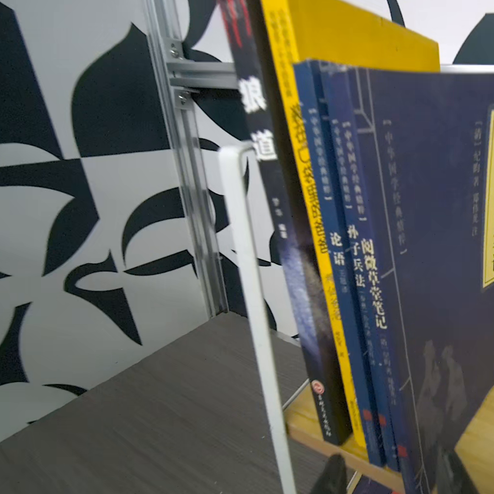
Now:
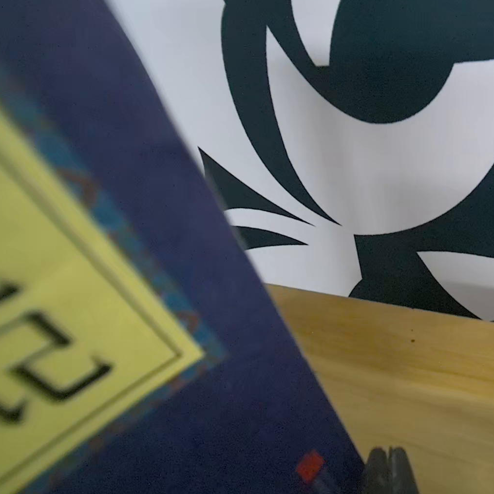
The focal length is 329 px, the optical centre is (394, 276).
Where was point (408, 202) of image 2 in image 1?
hidden
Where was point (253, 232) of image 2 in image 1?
hidden
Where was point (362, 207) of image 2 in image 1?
hidden
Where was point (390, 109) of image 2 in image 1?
hidden
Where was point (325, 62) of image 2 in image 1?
hidden
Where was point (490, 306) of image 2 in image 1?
out of view
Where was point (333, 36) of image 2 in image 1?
hidden
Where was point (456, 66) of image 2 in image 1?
out of view
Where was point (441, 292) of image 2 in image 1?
hidden
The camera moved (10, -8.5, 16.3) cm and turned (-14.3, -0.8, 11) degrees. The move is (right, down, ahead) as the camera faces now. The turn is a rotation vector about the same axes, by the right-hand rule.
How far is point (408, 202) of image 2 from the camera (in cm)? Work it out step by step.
Match in image 1: hidden, so can't triangulate
Estimated depth ≈ 24.5 cm
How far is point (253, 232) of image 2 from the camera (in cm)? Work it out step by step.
Match in image 1: hidden, so can't triangulate
Estimated depth ≈ 32.6 cm
